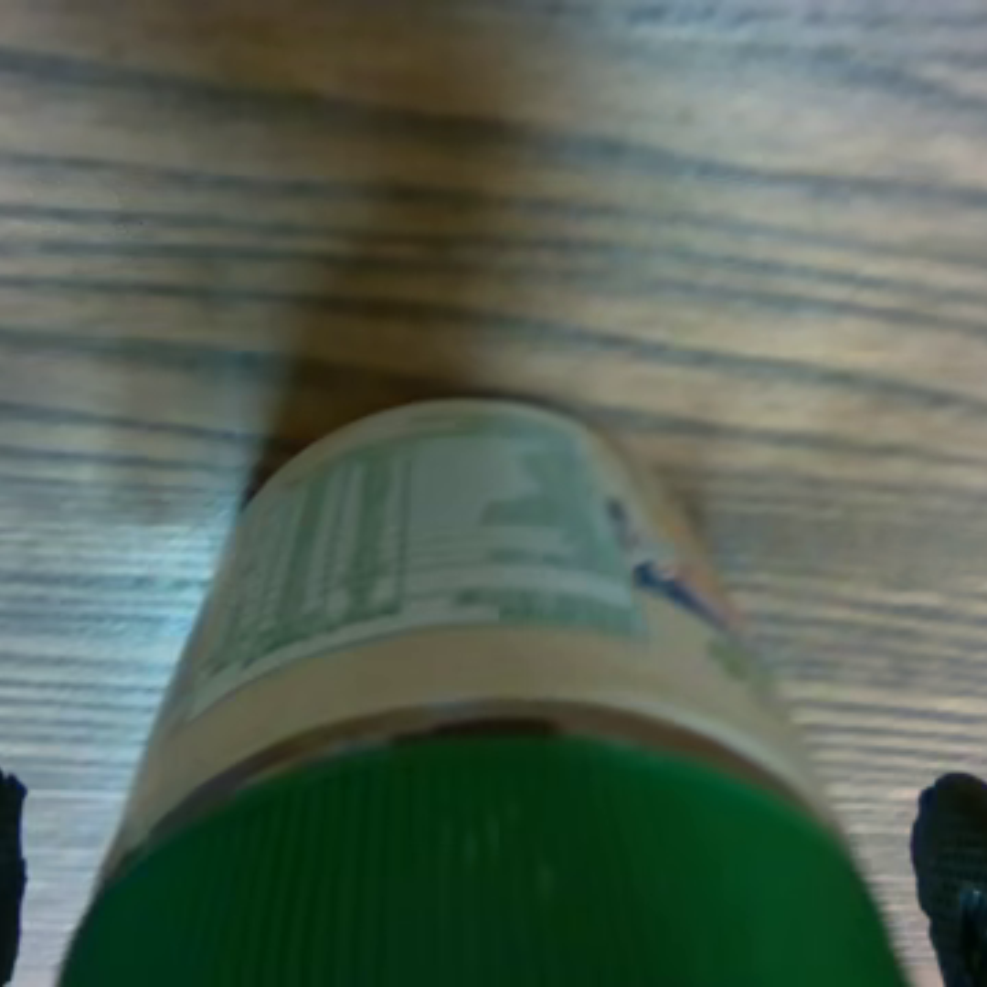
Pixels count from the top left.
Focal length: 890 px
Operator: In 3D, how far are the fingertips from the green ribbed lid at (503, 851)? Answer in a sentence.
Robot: The green ribbed lid at (503, 851) sits 0.05 m from the gripper's fingertips.
